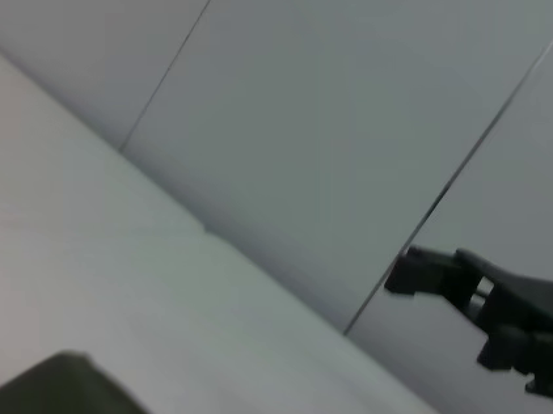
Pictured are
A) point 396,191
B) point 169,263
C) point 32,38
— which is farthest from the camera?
point 32,38

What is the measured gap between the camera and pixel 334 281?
0.933 meters

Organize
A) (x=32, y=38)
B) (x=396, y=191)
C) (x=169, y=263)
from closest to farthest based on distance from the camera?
1. (x=169, y=263)
2. (x=396, y=191)
3. (x=32, y=38)

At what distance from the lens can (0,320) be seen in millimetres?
498

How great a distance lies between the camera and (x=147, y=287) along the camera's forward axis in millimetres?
684

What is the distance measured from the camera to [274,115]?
96.0 cm

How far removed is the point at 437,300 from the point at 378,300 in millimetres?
67

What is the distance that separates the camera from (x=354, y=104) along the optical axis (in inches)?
36.44

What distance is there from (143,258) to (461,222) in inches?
14.16

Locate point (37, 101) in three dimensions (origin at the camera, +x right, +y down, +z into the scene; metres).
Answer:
(-0.299, -0.132, 1.000)

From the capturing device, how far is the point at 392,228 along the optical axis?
91.1cm

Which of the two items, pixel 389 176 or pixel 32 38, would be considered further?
pixel 32 38

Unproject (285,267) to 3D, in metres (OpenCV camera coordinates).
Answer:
(0.010, 0.073, 0.953)

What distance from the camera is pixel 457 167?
2.910 feet

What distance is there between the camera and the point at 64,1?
1059mm

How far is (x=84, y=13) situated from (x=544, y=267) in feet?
2.144

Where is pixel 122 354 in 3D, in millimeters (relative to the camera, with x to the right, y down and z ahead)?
(-106, 102, 552)

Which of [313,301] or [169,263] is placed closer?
[169,263]

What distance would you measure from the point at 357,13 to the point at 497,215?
11.01 inches

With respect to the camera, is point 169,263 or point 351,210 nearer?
point 169,263

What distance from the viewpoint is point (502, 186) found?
0.870 metres

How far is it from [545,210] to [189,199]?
0.420m

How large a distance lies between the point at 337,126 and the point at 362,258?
0.157 metres
